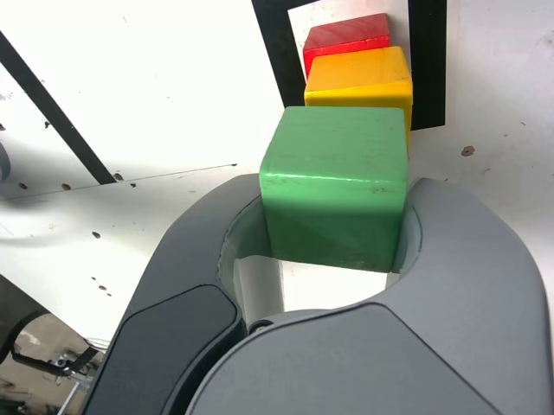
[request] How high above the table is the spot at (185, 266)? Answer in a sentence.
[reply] Its height is 16.1 centimetres.
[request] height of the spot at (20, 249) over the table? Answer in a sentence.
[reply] It's 0.0 centimetres up.
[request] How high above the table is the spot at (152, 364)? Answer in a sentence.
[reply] It's 18.6 centimetres up.
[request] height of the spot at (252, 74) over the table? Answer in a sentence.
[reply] Its height is 0.0 centimetres.
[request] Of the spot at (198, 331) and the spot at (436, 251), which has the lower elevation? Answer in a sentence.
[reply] The spot at (436, 251) is lower.
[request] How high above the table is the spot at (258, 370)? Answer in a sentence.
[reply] It's 18.5 centimetres up.
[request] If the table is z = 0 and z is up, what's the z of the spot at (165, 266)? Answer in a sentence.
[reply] It's 16.2 centimetres up.
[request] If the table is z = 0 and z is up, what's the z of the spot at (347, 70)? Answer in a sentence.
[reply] It's 6.2 centimetres up.
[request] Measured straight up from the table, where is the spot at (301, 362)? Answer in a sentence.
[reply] Its height is 18.3 centimetres.
